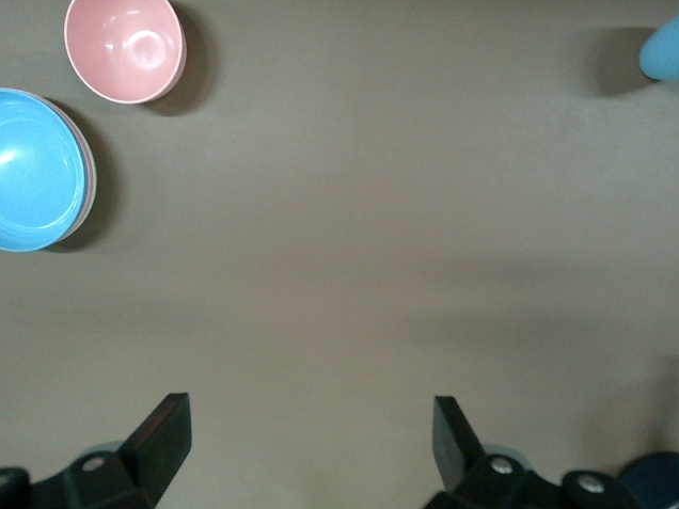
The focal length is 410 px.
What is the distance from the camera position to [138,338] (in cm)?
59.4

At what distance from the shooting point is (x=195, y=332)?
0.587 metres

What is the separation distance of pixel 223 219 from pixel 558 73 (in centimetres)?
45.8

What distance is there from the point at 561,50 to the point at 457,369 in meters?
0.427

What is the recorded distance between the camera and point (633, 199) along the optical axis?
1.695 feet

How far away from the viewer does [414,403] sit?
588 millimetres

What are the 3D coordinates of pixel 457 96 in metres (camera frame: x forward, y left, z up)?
(0.506, -0.145, 0.195)

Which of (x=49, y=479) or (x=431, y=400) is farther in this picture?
(x=431, y=400)

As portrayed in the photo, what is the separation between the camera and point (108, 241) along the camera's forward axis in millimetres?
569

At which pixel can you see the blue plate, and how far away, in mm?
(35, 169), 541 mm

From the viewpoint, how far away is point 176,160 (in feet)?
1.775

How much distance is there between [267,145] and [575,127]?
1.266 ft

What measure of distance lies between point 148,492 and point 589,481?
0.115 m

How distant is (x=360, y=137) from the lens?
0.520 metres

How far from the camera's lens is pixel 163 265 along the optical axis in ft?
1.871

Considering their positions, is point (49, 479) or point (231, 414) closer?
point (49, 479)

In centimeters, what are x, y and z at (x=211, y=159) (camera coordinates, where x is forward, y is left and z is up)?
(53.8, 16.6, 12.3)

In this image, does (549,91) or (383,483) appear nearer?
(549,91)
